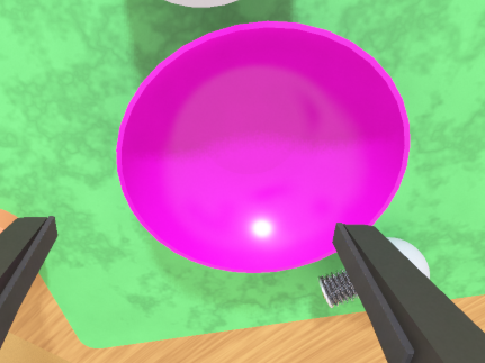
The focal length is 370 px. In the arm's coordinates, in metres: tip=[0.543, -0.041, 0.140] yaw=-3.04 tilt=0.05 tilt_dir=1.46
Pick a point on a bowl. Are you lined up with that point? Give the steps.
Bowl: at (262, 146)
Spot straight below the gripper: (200, 63)
Offset right in the image ≈ 0.046 m
Offset up in the image ≈ -0.065 m
Image right, in the arm's axes = (cos(yaw), sin(yaw)) = (cos(-3.04), sin(-3.04)) = (-0.995, -0.101)
Image up, in the arm's axes = (-sin(yaw), cos(yaw)) = (0.101, -0.995)
Move = offset right · image right + offset up · image up = 0.046 · (-0.995, -0.101) + (-0.065) · (0.101, -0.995) = (-0.052, 0.060) m
New position = tip + move = (0.543, -0.041) + (-0.052, 0.060) = (0.491, 0.019) m
Length of the move = √((-0.052)² + 0.060²) = 0.079 m
Lined up (within 0.02 m)? 0.079 ≥ 0.02, so no
